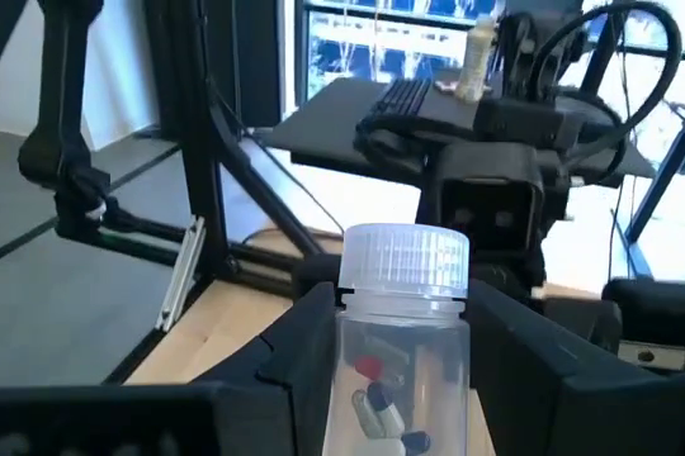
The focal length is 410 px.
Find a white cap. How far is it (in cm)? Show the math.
Pixel: (402, 259)
Endpoints: (342, 253), (467, 264)
Size in the image = √((467 - 342)² + (264 - 253)²) = 125 px
Physical size ≈ 3.0 cm
Distance from the camera = focal length · physical size / size in the image = 410 · 3.0 / 125 = 9.8 cm
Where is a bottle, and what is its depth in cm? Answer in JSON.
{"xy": [397, 409], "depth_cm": 9.1}
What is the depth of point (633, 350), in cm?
16.7
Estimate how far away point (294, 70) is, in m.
3.390
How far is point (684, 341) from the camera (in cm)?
16.9
